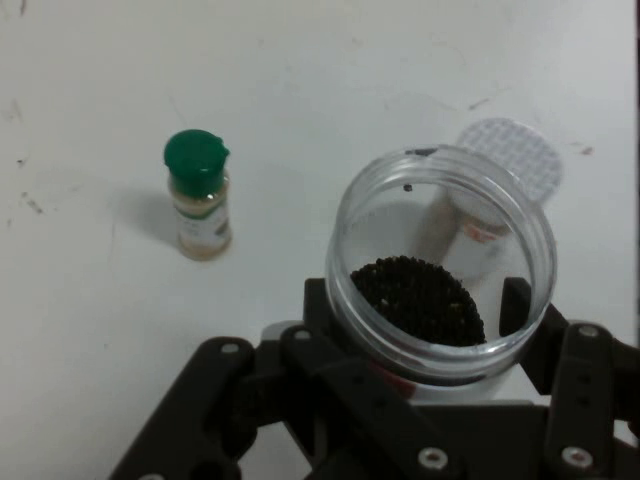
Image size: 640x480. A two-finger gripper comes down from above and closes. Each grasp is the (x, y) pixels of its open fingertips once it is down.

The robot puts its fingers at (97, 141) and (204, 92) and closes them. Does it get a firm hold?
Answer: No

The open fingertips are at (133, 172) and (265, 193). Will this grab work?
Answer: Yes

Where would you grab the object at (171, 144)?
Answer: [[150, 188], [247, 176]]

